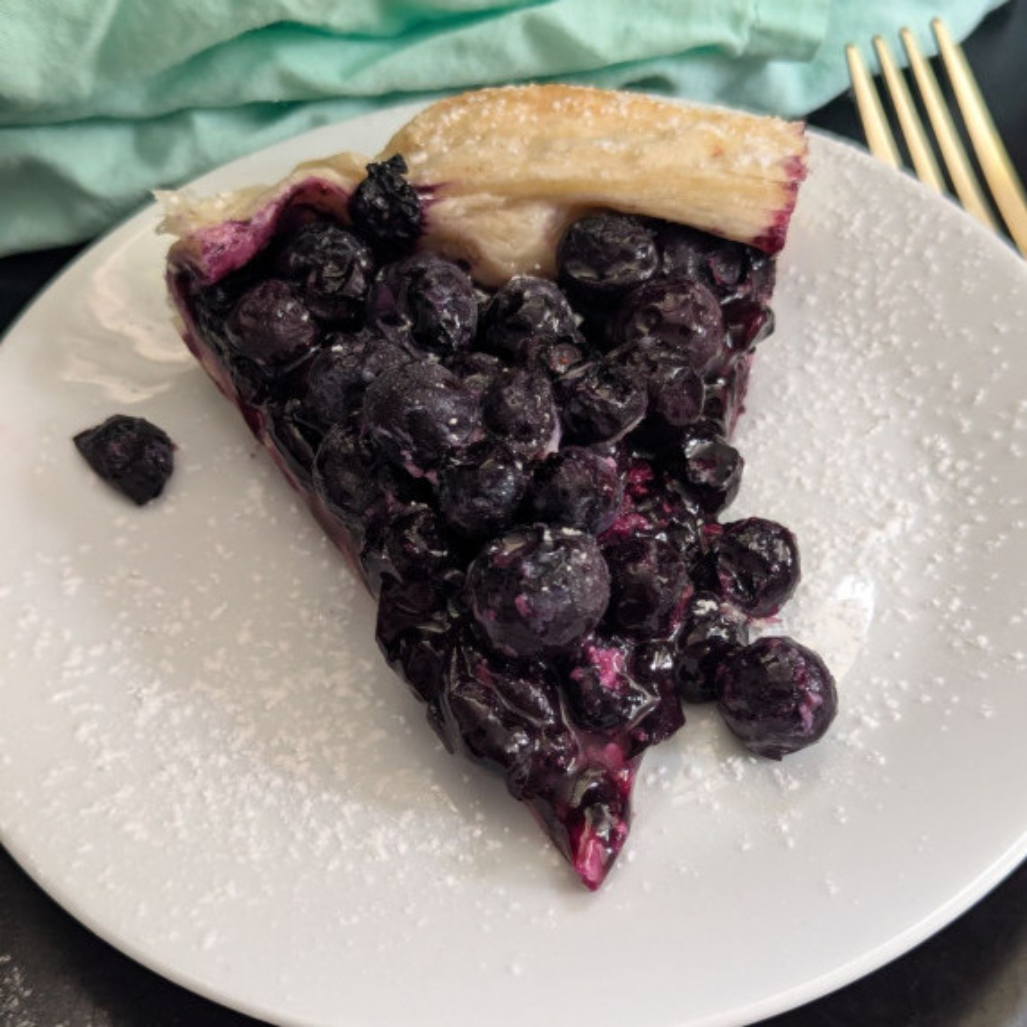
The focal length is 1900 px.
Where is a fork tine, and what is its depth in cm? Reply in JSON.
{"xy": [947, 135], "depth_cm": 33.7}
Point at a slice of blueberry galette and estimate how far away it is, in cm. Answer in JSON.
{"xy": [528, 421], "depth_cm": 25.8}
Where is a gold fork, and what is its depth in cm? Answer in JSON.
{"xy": [941, 130], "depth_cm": 33.8}
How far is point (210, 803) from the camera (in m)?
0.26
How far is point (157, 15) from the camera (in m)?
0.32
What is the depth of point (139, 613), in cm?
28.2
